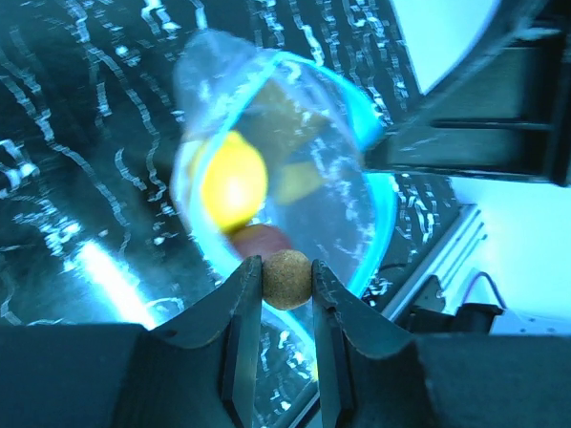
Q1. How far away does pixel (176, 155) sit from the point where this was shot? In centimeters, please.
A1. I'd estimate 36.2 centimeters.

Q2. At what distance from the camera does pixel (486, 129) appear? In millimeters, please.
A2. 166 millimeters from the camera.

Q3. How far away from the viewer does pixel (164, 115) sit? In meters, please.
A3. 0.357 meters or so.

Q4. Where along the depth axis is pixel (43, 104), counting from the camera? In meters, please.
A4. Pixel (43, 104) sits about 0.297 meters away.

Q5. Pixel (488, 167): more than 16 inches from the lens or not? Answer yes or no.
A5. no

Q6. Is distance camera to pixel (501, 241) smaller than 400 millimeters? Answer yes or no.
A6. no

